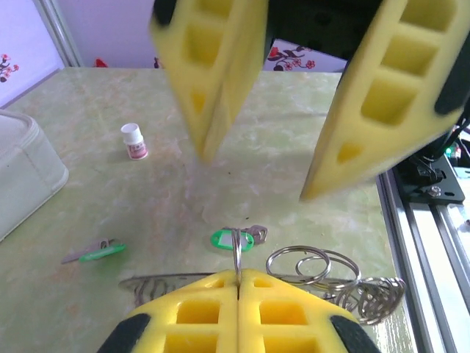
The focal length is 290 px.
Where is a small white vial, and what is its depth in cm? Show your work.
Pixel: (137, 151)
Opposite edges: (128, 124), (139, 159)
Apparent span = √((139 − 128)² + (159 − 124)²) = 37 px
Real span ≈ 5.5 cm
Depth = focal length × real span / apparent span = 290 × 5.5 / 37 = 43.1 cm
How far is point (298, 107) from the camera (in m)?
0.531
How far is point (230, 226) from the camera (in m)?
0.343
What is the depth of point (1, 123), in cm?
36.8
